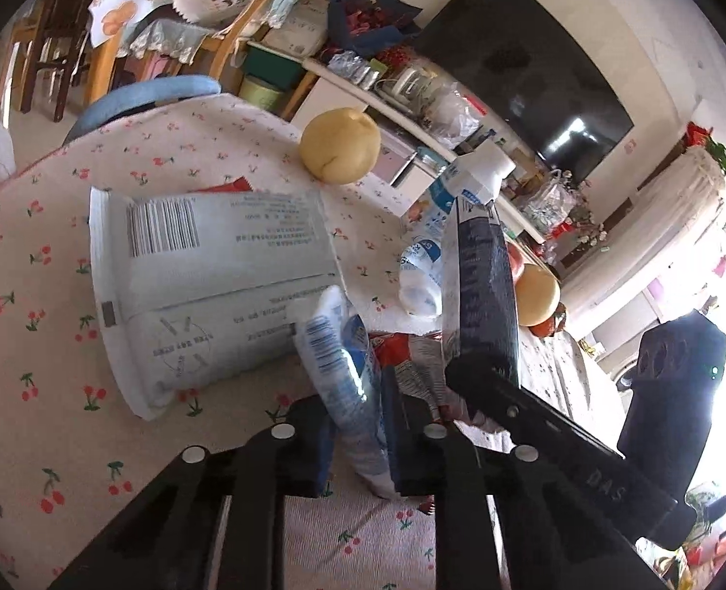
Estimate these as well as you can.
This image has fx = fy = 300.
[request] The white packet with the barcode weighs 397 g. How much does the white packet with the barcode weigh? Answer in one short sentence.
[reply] The white packet weighs 397 g.
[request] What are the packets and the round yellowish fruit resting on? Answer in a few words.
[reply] A table with a cherry-patterned cloth
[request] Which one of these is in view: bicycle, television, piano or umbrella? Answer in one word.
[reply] Television
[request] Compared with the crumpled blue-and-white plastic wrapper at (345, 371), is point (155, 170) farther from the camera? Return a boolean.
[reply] True
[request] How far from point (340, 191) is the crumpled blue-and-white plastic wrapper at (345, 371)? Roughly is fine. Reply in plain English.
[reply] It's about 24 centimeters.
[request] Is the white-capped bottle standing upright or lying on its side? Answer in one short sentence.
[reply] The bottle is standing upright.
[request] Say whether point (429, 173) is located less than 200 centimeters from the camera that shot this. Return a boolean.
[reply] True
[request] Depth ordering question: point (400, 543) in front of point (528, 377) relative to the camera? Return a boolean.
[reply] True
